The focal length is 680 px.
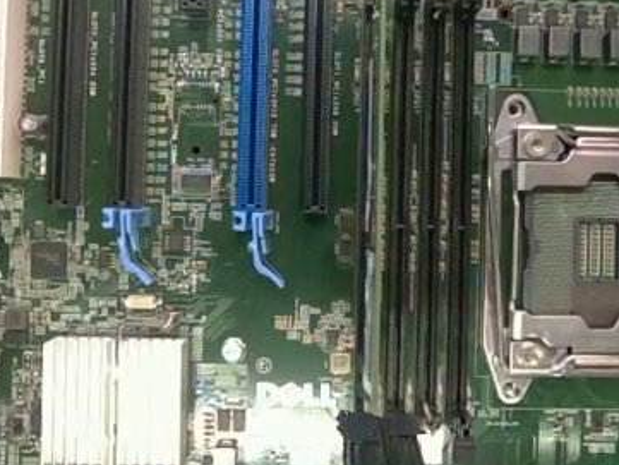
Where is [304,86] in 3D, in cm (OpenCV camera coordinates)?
(-0.2, -4.9, 22.4)

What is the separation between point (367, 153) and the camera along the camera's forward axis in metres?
0.225

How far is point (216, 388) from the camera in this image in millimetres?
231

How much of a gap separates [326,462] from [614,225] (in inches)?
4.94

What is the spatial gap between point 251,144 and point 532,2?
10.8cm

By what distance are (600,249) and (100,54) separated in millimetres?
181

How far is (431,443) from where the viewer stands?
0.222 m

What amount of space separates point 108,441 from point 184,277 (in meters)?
0.057

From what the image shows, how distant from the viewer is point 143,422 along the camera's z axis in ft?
0.734

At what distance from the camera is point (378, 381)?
0.227m

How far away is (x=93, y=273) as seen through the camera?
230mm

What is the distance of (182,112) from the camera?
22.7 cm

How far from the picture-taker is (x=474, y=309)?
0.227 m

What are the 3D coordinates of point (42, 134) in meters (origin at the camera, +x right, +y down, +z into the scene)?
(-0.088, -0.032, 0.225)
